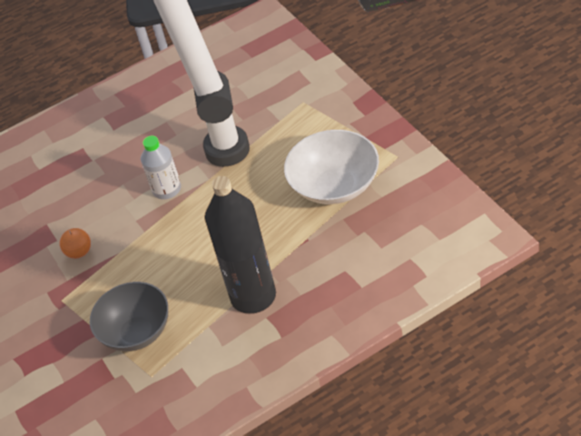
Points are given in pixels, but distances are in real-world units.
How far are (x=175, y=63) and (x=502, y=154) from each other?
4.014 ft

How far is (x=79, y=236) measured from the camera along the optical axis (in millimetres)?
2172

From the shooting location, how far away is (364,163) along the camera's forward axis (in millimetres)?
2228

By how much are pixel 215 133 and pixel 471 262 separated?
22.86 inches

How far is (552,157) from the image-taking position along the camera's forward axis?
3.327 metres

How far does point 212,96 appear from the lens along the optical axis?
7.110 ft

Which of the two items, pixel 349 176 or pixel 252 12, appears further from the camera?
pixel 252 12

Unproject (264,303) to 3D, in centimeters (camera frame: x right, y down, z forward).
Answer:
(-4.7, 15.6, 204.6)

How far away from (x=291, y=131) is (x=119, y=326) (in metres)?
0.568

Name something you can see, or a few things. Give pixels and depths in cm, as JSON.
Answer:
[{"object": "bottle", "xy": [240, 249], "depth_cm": 191.5}]

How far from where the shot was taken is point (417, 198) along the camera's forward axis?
2.179m

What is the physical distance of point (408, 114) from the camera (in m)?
3.529

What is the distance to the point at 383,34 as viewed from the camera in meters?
3.793

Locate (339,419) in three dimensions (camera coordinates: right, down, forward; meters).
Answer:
(0.126, 0.512, 2.859)

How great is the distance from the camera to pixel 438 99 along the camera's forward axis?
3.555 metres

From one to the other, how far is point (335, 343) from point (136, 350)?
35.5cm

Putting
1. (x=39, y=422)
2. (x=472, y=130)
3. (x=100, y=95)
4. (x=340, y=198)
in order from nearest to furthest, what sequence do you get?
(x=39, y=422) → (x=340, y=198) → (x=100, y=95) → (x=472, y=130)

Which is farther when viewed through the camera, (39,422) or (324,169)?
(324,169)
